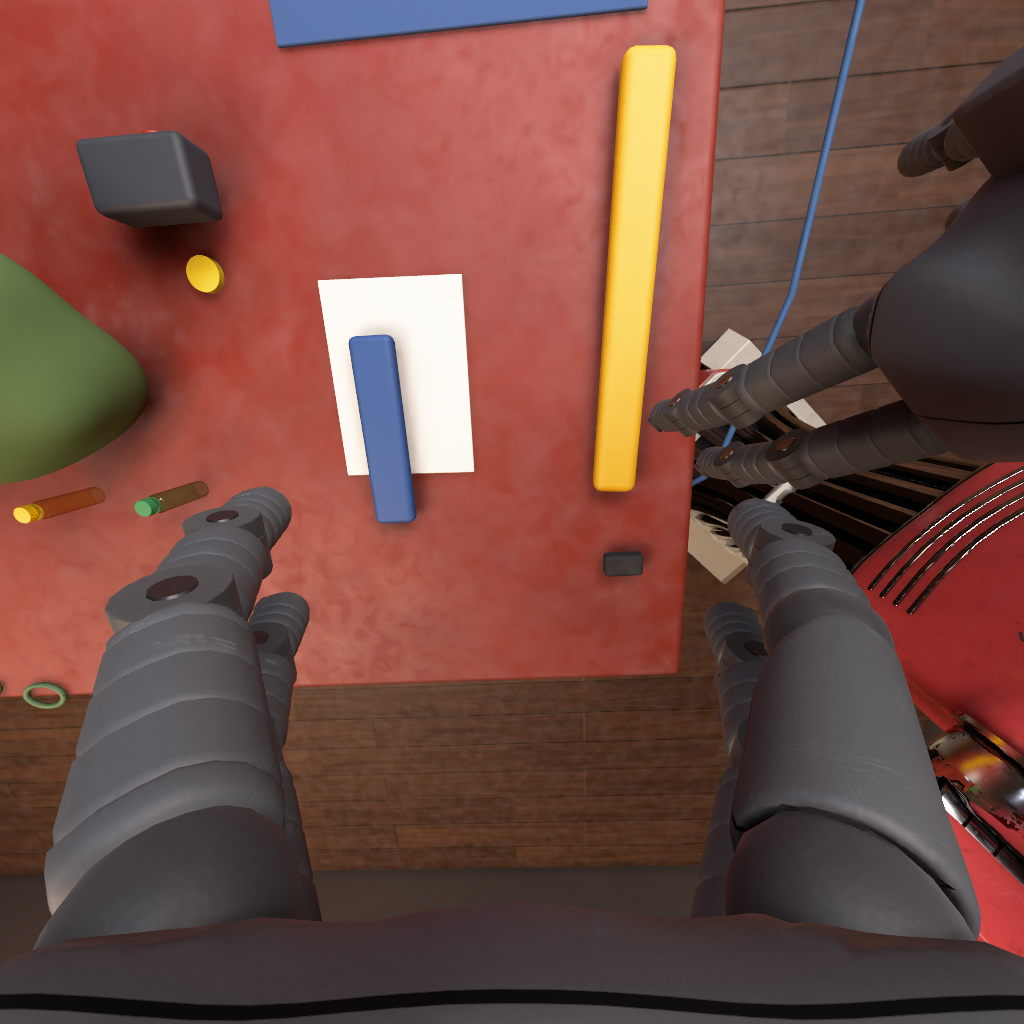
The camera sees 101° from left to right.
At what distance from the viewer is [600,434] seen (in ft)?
1.588

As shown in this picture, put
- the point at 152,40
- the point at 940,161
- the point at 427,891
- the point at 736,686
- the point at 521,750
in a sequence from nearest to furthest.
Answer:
the point at 736,686, the point at 940,161, the point at 152,40, the point at 521,750, the point at 427,891

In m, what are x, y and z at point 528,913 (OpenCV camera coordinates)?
(0.001, 0.031, 0.033)

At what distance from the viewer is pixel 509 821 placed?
174.1cm

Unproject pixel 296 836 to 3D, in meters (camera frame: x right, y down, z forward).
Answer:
(-0.038, 0.057, 0.074)

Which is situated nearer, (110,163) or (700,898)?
(700,898)

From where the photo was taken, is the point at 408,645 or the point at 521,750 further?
the point at 521,750

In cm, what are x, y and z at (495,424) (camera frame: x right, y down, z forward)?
(-2.0, -10.6, 50.6)

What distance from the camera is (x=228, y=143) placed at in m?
0.427

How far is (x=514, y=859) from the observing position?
1809 millimetres

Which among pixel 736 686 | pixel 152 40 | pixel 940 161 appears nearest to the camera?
pixel 736 686

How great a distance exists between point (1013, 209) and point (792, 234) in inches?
52.67

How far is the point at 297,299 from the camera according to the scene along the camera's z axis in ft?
1.541

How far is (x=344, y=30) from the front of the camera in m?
0.394

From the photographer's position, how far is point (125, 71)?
16.19 inches

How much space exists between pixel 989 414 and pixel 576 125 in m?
0.485

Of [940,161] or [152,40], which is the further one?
[152,40]

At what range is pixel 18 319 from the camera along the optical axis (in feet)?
1.151

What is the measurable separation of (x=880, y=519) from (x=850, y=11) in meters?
1.217

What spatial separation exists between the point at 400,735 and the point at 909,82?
7.861 feet

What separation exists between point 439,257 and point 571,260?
0.143 metres

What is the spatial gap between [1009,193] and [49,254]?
2.470 ft

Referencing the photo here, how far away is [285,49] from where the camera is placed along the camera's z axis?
1.321 ft
